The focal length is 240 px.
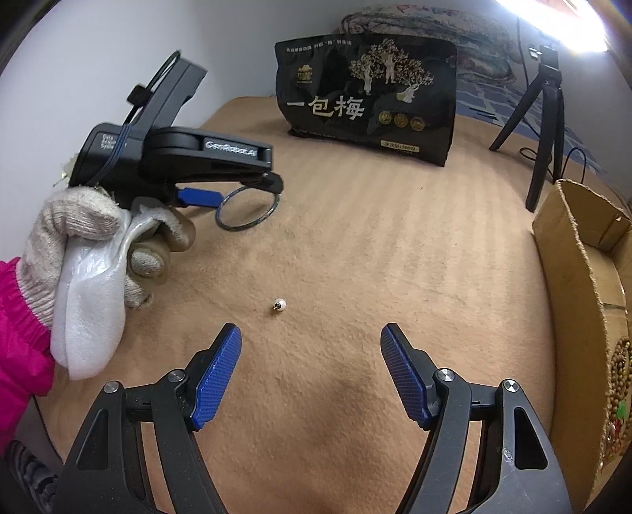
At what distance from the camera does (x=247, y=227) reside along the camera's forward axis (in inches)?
8.64

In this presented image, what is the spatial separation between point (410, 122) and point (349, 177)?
0.097m

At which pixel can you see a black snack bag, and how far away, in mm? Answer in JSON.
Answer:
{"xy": [367, 99], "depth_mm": 232}

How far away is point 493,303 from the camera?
0.453ft

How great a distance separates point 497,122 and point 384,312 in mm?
520

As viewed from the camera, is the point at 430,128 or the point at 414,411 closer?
the point at 414,411

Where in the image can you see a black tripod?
(545, 119)

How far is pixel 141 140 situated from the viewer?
0.097 metres

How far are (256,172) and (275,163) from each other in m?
0.143

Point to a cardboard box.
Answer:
(581,285)

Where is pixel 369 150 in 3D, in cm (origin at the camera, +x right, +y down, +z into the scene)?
(7.2, -13.9, 27.2)

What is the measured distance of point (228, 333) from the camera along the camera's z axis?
10.5 cm

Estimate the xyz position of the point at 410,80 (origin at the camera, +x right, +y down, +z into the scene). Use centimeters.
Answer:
(10.6, -19.5, 18.9)

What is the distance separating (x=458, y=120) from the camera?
1.030ft

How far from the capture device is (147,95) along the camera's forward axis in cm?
9.6

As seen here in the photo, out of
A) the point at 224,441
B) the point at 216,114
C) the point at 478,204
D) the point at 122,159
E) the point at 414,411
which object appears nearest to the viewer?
the point at 414,411

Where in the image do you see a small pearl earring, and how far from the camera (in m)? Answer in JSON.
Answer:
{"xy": [279, 305], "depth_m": 0.164}

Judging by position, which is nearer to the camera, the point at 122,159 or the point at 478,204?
the point at 122,159

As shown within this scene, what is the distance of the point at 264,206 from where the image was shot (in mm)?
234

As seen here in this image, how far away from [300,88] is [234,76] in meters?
0.350

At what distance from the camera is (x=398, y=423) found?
0.109 m
